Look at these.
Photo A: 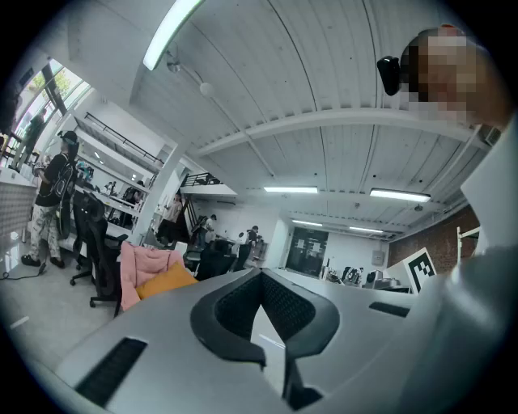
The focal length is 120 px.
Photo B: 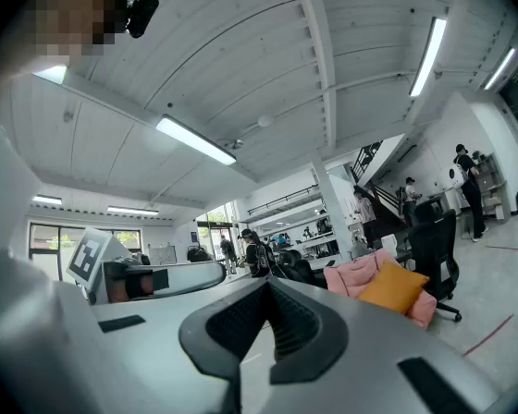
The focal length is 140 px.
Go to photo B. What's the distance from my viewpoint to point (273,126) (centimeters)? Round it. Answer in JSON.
{"result_cm": 204}

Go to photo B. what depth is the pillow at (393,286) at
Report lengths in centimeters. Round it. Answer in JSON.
{"result_cm": 64}

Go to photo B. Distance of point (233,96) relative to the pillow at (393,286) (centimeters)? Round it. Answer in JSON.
{"result_cm": 238}

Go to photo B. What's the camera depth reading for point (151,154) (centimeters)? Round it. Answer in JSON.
{"result_cm": 188}

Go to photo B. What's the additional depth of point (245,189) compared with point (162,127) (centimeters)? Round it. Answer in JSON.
{"result_cm": 257}

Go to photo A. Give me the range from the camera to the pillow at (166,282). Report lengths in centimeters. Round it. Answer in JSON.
{"result_cm": 80}

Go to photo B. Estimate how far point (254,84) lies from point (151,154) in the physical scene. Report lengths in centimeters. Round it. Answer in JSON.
{"result_cm": 182}

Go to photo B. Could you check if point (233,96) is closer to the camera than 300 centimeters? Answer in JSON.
{"result": true}

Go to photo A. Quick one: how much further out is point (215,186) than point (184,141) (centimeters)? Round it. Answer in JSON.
{"result_cm": 292}

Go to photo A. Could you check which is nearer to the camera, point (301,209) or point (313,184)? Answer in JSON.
{"result": "point (313,184)"}

